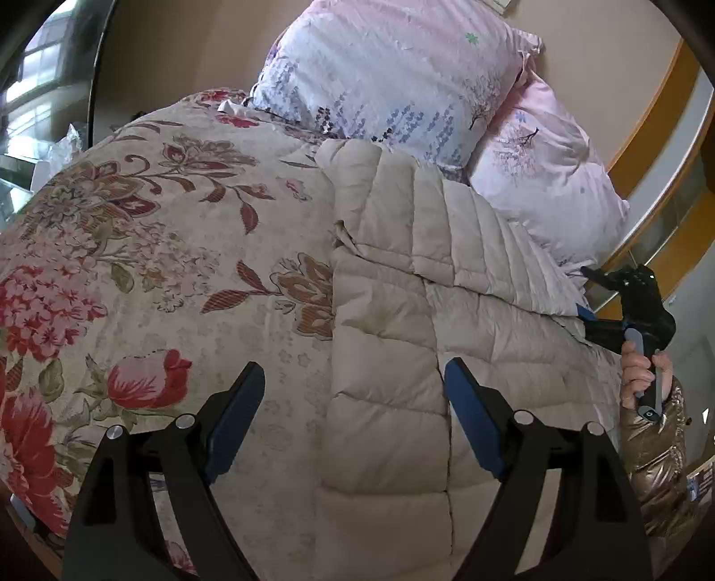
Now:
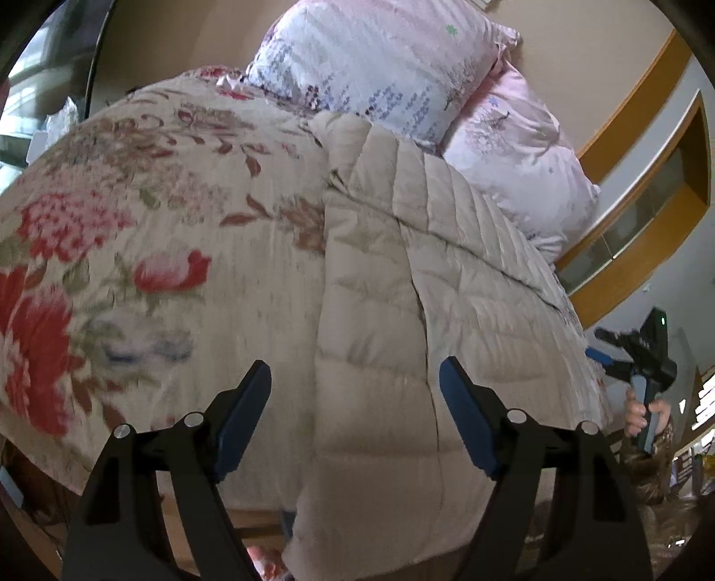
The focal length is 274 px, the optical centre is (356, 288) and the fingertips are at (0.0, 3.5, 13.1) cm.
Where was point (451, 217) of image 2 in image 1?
[478, 260]
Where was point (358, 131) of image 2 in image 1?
[366, 163]
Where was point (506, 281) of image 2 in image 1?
[540, 327]
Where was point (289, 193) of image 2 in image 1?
[291, 252]
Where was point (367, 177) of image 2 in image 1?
[380, 224]
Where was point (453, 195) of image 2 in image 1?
[480, 230]
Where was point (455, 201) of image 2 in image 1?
[482, 238]
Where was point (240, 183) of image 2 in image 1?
[232, 244]
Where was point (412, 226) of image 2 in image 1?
[436, 282]
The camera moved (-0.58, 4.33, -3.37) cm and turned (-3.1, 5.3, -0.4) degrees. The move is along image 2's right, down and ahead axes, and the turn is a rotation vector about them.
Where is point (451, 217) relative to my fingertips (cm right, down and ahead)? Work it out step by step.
Same point in image 1: (478, 260)
Lens distortion: too large to triangulate
Depth by eye ~ 28.2 cm
Right of the camera ~ 10.4 cm
Down from the camera ~ -7.8 cm
From the fingertips = (right, down, depth) - fingertips = (10.4, -7.8, 28.2) - (0.0, 3.5, 13.1) = (10.4, -11.3, 15.1) cm
Between the fingers? no
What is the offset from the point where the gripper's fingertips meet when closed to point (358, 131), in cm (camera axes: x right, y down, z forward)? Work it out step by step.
Same point in image 1: (366, 163)
Lens distortion: too large to triangulate
Depth by eye ~ 27.9 cm
Right of the camera ~ 0.2 cm
Down from the camera ~ -18.1 cm
From the fingertips = (right, down, depth) - fingertips = (0.2, -18.1, 27.9) - (0.0, 3.5, 13.1) = (0.2, -21.6, 14.8) cm
Between the fingers? no
